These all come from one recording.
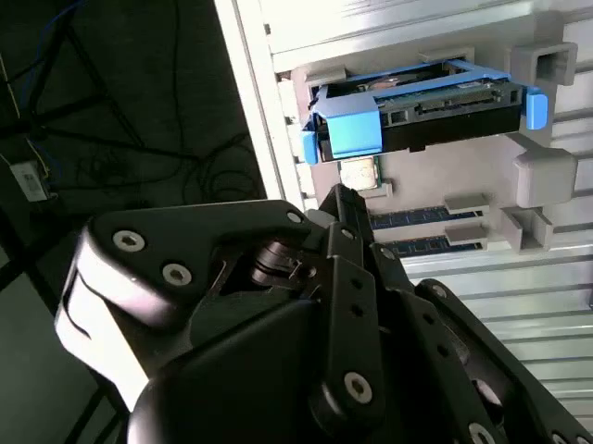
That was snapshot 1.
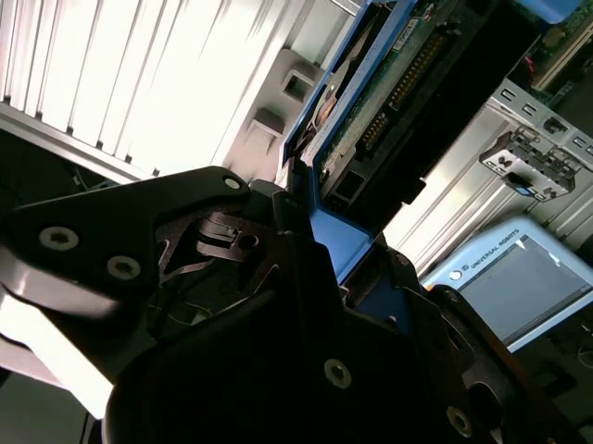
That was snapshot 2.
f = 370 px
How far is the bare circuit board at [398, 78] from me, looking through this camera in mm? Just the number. 114
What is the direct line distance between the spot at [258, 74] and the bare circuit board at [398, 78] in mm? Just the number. 354
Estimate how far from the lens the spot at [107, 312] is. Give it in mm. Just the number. 65
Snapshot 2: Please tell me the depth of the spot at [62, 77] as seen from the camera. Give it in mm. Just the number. 442
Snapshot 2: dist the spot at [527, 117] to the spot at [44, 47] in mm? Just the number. 510
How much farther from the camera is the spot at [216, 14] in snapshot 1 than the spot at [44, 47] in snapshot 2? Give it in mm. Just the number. 618
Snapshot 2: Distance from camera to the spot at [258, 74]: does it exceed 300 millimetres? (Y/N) Y
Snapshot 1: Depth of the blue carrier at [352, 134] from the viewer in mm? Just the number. 188
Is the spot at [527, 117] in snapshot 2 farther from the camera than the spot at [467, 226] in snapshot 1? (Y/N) N
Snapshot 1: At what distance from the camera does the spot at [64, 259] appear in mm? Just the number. 1541
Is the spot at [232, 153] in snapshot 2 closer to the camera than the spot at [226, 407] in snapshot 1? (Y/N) N
